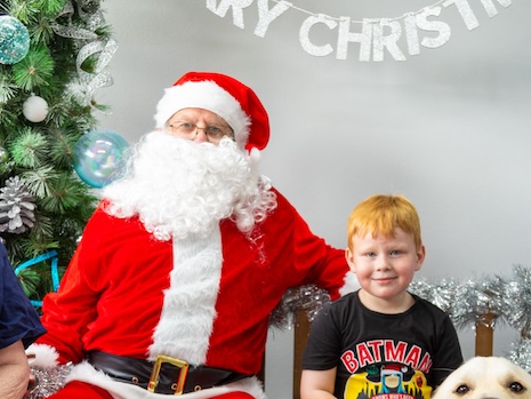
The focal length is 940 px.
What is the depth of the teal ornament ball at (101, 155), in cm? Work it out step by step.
Endpoints: (72, 156), (130, 156)
Actual size ~ 17.1 cm
Size in pixels = 130 - 72 = 58 px
Distance from the camera = focal length * actual size / size in pixels = 940 * 17.1 / 58 = 277.1 cm
